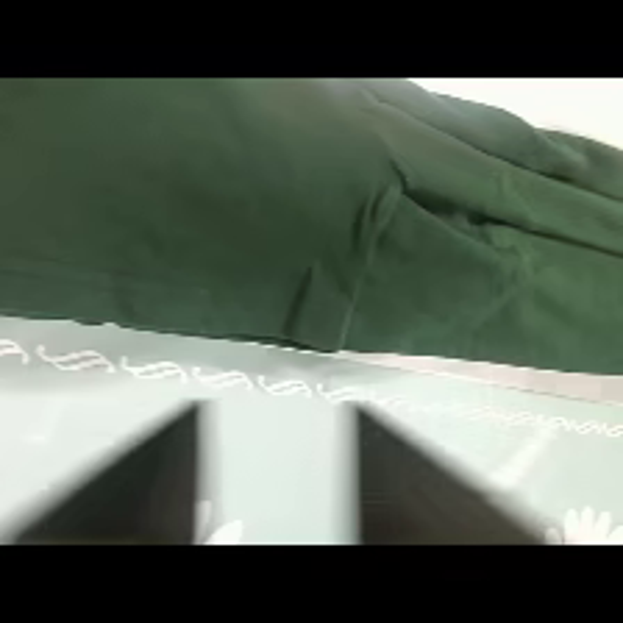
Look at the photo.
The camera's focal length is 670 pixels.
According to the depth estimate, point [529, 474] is 16.9 inches from the camera.
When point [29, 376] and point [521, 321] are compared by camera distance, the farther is point [521, 321].
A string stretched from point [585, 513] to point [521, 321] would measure 6.0 inches.
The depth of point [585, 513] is 17.9 inches.
